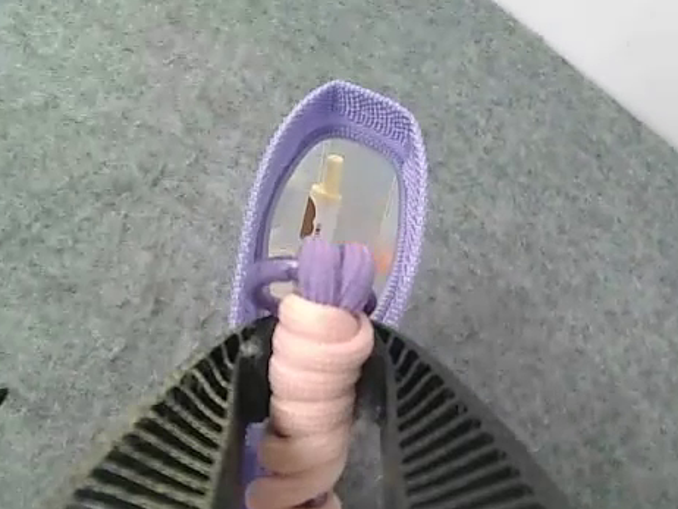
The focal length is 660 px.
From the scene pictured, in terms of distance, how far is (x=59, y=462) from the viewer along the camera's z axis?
0.330 m

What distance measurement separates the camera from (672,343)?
38.1cm

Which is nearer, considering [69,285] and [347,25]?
[69,285]

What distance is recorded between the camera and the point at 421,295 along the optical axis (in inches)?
14.97

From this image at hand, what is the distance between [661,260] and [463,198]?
0.127m

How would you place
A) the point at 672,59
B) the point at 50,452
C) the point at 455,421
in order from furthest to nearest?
the point at 672,59 → the point at 50,452 → the point at 455,421

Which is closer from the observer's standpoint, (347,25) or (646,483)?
(646,483)

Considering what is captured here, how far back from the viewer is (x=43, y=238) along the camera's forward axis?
0.375 metres

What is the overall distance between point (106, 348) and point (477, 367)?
199 mm

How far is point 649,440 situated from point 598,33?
0.865 ft

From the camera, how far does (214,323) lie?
1.193 feet

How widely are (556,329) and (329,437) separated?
28.6cm

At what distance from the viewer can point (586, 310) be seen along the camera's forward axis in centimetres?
38.5

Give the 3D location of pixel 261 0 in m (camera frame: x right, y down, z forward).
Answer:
(-0.054, -0.178, 0.461)

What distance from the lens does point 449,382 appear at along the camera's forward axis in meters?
0.111

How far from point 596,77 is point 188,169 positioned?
0.288m

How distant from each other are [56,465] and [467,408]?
28.5cm

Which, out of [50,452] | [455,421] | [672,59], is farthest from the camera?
[672,59]

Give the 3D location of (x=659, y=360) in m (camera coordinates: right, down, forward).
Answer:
(0.184, 0.060, 0.376)

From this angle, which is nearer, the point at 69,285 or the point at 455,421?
the point at 455,421

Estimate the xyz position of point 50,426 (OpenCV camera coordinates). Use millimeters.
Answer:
(-142, 84, 336)

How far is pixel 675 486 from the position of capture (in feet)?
1.146

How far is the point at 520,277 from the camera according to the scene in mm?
390
